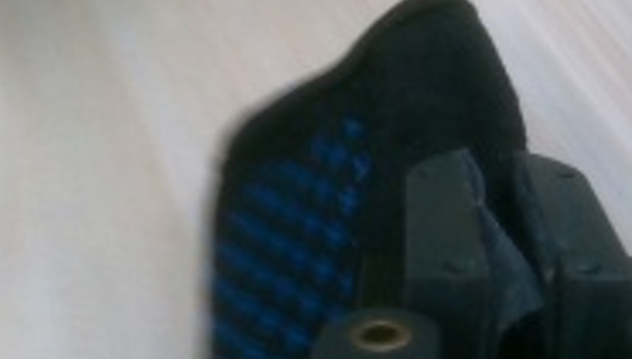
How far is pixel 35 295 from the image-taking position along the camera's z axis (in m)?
0.17

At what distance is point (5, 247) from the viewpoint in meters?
0.18

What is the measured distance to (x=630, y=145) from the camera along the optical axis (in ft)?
0.51

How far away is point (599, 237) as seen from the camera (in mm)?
78

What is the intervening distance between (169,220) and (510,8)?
96 mm

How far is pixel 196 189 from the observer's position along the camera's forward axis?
17.7cm

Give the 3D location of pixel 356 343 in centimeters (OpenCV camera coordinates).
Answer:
(0.4, 1.5, 6.8)

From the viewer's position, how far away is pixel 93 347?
0.541 ft

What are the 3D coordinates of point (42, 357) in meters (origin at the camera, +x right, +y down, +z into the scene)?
(-0.057, 0.037, 0.167)

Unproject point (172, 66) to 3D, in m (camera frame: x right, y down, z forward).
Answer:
(-0.036, -0.029, 0.196)

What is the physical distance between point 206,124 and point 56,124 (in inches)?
1.57

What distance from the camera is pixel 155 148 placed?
0.18 m

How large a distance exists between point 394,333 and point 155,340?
102 millimetres

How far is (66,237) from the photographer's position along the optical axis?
179mm

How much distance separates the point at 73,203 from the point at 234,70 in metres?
0.05

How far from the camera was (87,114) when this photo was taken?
19.5 cm
